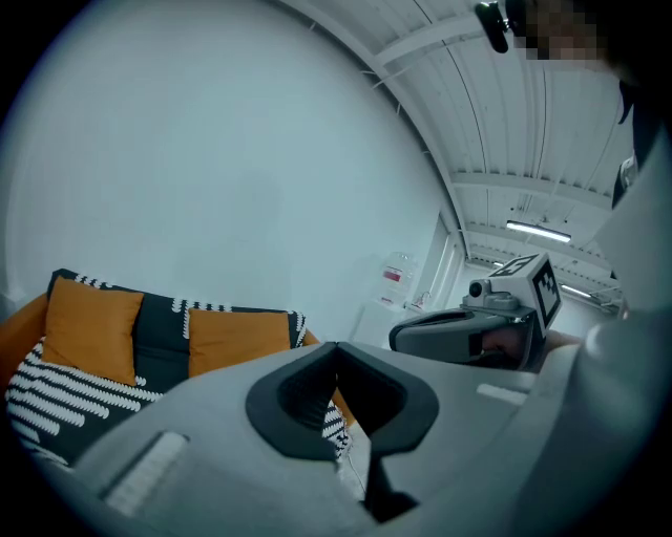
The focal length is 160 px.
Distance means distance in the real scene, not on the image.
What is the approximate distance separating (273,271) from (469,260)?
7078mm

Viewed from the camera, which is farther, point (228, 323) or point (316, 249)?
point (316, 249)

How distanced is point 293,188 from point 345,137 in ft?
1.88

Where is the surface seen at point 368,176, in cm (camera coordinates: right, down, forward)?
(27.9, -71.4, 114.7)

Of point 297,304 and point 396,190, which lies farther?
point 396,190

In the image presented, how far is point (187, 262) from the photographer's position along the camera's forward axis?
59.2 centimetres

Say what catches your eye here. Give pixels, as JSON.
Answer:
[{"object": "blanket", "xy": [63, 404]}]

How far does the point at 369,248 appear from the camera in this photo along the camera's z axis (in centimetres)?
134.2

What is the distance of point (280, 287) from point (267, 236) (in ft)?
1.04

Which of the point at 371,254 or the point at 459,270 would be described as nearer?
the point at 371,254

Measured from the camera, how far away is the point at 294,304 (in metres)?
1.01

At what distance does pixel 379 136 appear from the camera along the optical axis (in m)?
1.11

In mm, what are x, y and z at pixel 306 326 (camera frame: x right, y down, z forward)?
(-179, 404, 1014)

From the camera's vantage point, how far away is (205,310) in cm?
59.6

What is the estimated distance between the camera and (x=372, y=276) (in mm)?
1465

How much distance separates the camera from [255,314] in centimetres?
74.5

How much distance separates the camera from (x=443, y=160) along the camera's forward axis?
1600 mm

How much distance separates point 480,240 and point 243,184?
581.8 centimetres
